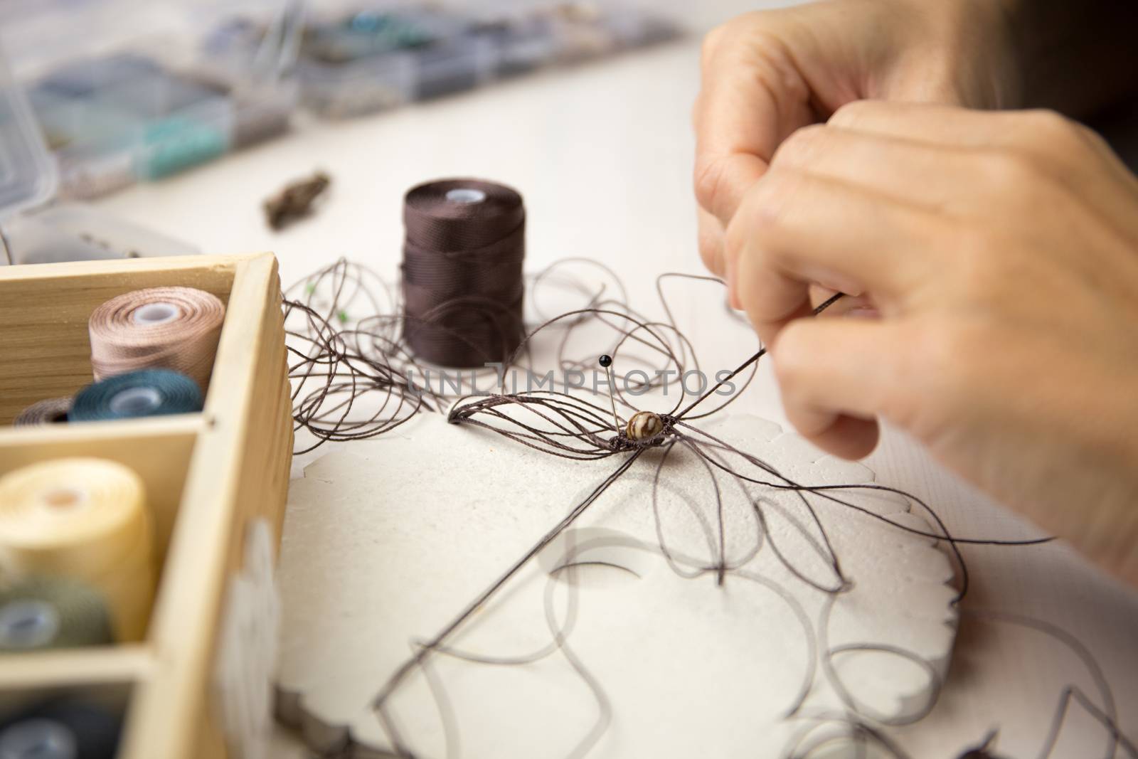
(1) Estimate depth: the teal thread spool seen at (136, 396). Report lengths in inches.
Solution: Looks like 14.8 inches.
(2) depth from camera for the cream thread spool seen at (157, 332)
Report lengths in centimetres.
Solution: Close to 38.8 centimetres.
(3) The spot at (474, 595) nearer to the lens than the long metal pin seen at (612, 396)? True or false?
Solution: True
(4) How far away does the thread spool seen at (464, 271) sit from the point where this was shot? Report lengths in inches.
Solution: The depth is 19.0 inches.
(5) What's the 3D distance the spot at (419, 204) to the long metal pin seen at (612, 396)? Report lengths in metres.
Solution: About 0.093 metres.
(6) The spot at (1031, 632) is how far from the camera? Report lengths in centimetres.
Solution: 39.1 centimetres.
